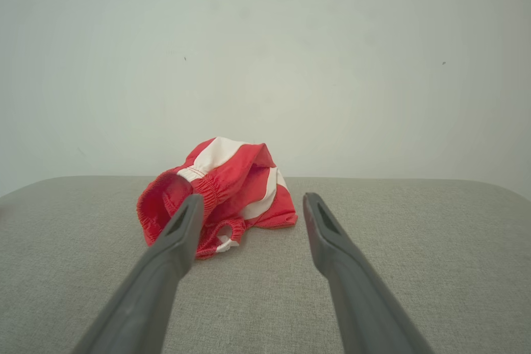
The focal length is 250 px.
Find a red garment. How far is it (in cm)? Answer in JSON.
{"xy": [228, 172], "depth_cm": 26.9}
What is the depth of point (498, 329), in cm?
20.2
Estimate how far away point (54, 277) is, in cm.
28.7
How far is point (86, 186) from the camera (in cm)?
53.1
